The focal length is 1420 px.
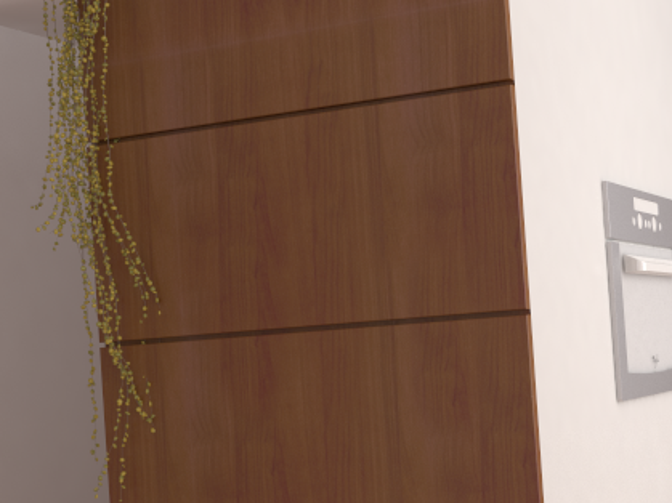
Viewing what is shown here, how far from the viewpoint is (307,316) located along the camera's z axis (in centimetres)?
263

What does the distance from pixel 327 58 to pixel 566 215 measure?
54 centimetres

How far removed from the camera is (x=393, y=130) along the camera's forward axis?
8.42 feet

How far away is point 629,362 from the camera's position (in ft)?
9.70

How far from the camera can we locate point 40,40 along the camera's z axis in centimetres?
578

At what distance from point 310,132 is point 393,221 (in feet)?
0.78

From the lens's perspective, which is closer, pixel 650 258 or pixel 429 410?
pixel 429 410

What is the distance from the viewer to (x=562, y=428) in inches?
100

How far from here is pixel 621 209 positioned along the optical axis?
2989 mm

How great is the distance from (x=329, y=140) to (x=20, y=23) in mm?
3232

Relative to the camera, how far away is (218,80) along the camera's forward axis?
108 inches

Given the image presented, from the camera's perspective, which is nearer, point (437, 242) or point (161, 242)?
point (437, 242)

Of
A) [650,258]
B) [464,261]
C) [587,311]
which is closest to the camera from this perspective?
[464,261]

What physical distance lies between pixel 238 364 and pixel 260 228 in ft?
0.86

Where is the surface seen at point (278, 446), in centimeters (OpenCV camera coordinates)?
(-11, 36, 265)

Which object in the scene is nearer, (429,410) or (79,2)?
(429,410)

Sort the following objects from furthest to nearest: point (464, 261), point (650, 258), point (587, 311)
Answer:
point (650, 258), point (587, 311), point (464, 261)

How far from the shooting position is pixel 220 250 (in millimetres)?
2723

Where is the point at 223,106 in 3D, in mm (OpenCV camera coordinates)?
(-211, -274, 2730)

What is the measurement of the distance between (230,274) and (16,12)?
9.81 ft

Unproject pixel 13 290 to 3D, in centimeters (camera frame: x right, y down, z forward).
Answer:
(-122, 15, 548)

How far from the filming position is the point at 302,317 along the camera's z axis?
2637 mm

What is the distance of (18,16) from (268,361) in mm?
3174
